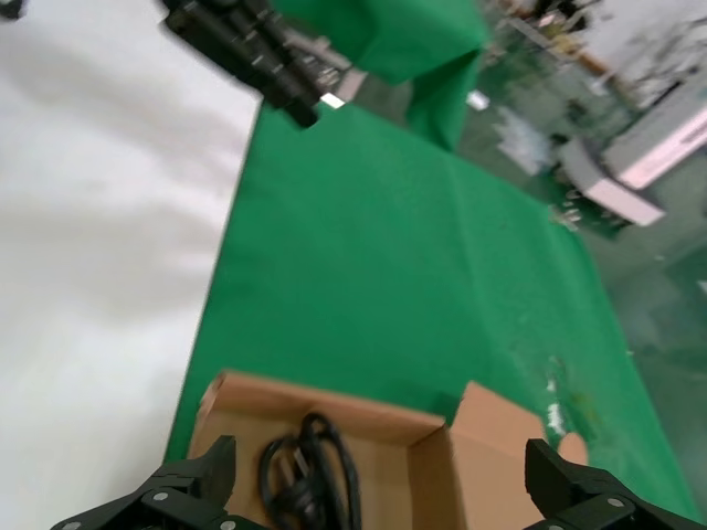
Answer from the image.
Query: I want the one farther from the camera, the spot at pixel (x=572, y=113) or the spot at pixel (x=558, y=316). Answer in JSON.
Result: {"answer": "spot at pixel (x=572, y=113)"}
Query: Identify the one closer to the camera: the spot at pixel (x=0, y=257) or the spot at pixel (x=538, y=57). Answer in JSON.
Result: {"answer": "spot at pixel (x=0, y=257)"}
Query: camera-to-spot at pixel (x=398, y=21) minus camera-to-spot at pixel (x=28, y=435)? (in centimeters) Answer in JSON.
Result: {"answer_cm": 88.7}
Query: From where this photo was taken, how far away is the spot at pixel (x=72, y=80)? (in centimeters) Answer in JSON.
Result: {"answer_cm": 39.5}
